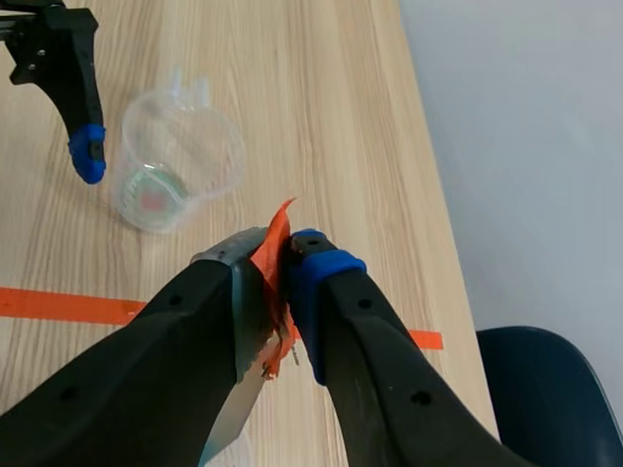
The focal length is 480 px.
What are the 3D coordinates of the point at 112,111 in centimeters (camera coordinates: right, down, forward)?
(-18.0, -11.0, 43.7)

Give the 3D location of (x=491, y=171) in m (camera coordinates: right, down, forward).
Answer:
(0.380, -0.131, 0.990)

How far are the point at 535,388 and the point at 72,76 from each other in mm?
558

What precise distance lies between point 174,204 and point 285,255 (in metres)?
0.25

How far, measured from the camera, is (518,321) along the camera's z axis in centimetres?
121.3

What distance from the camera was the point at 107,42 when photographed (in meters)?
0.47

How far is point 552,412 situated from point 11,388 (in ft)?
1.75

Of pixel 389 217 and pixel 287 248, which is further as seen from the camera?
pixel 389 217

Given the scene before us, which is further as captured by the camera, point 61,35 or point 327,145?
point 327,145

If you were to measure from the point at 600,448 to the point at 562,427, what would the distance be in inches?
1.68

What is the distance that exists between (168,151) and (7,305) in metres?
0.18

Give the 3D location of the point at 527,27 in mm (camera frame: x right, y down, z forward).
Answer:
(367, -350, 793)

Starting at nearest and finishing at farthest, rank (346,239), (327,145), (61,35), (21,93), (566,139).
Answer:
(61,35), (21,93), (346,239), (327,145), (566,139)

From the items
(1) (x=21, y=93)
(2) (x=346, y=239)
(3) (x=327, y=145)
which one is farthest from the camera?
(3) (x=327, y=145)

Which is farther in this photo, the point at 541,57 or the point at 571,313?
the point at 571,313

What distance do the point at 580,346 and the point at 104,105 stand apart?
1.21 meters

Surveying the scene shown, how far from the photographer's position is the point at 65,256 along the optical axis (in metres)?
0.36

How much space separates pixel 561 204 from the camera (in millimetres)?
961

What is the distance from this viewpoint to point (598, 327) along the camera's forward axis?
111.0 cm

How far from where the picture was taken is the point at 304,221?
50.4 cm

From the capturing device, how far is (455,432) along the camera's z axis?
0.06m

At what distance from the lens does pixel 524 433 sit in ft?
1.77

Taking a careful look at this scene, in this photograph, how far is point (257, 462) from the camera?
373 mm
